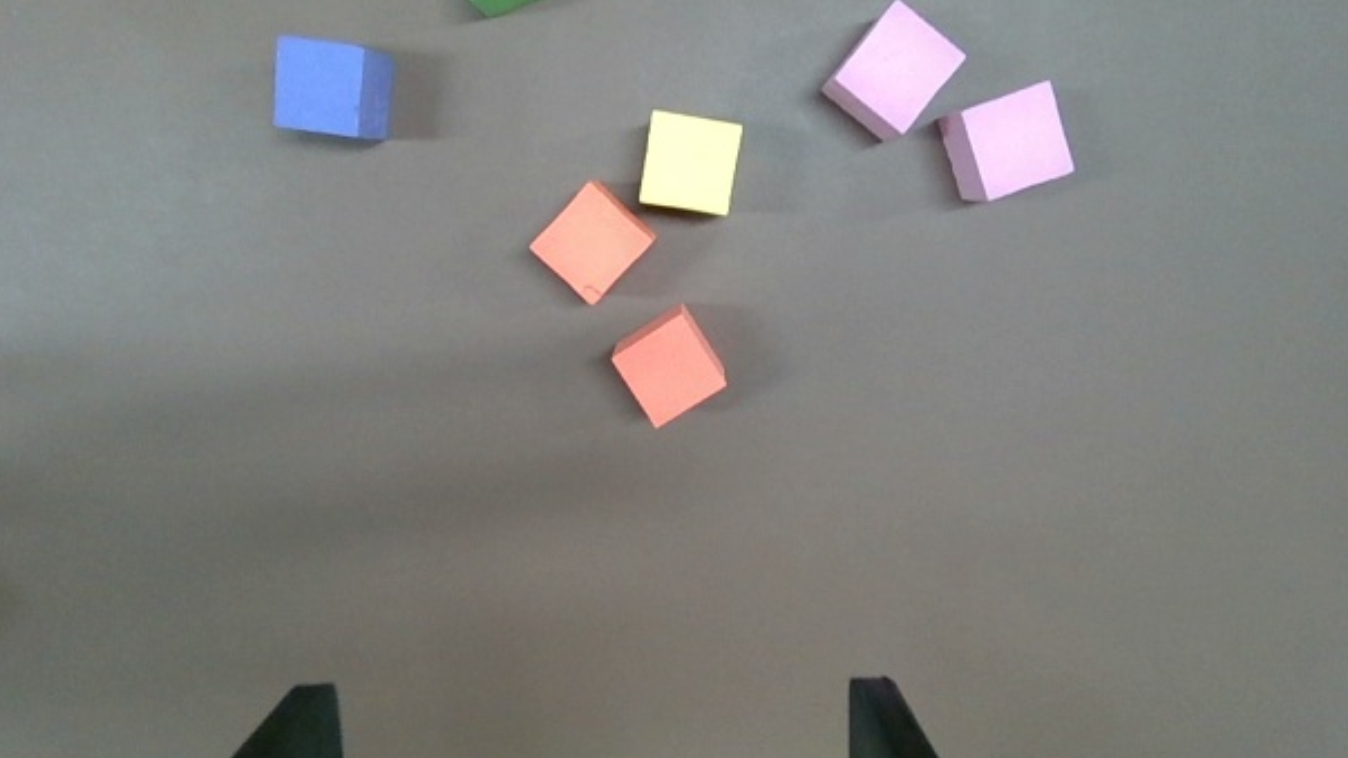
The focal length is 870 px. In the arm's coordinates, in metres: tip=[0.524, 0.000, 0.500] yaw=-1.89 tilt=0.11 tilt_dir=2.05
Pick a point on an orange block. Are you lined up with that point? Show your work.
Orange block: pixel (665, 363)
Where the gripper would land: (680, 342)
Error right in the image ≈ -0.011 m
Error up in the image ≈ -0.015 m
Image right, in the arm's axes = (cos(yaw), sin(yaw)) = (cos(-1.89), sin(-1.89)) = (-0.314, -0.949)
Image up, in the arm's axes = (-sin(yaw), cos(yaw)) = (0.949, -0.314)
Move = error right × image right + error up × image up = -0.011 × (-0.314, -0.949) + (-0.015) × (0.949, -0.314) = (-0.011, 0.015) m
New position = tip + move = (0.524, 0.000) + (-0.011, 0.015) = (0.513, 0.015) m
Distance to move = √((-0.011)² + 0.015²) = 0.019 m
Lined up (within 0.02 m)? 0.019 < 0.02, so yes
